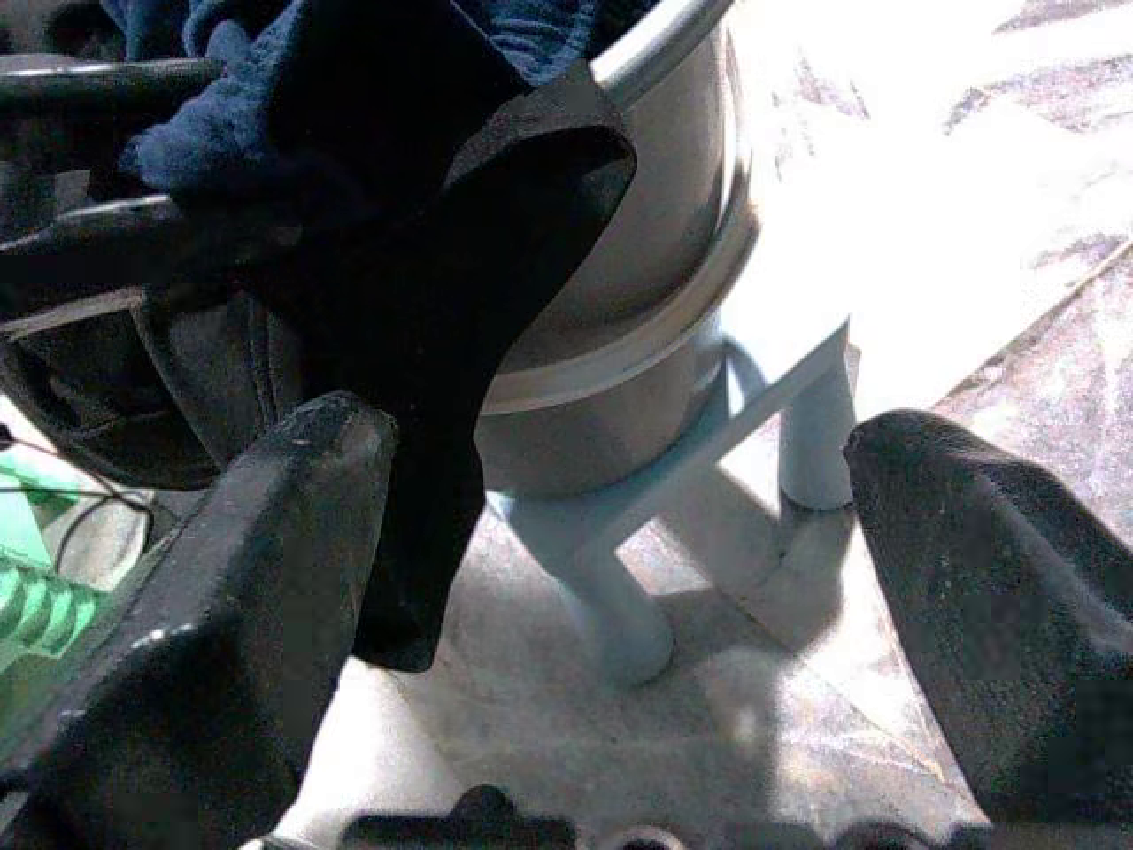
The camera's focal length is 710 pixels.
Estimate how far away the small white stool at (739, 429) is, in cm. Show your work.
Actual span ≈ 28.6 cm
Edge pixels: (565, 599), (847, 325)
Span in pixels = √((847 - 565)² + (599 - 325)²) = 393 px
Depth = focal length × actual span / span in pixels = 710 × 28.6 / 393 = 51.7 cm
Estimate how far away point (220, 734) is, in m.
0.060
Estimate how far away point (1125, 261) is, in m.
0.724
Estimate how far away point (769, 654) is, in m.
0.642
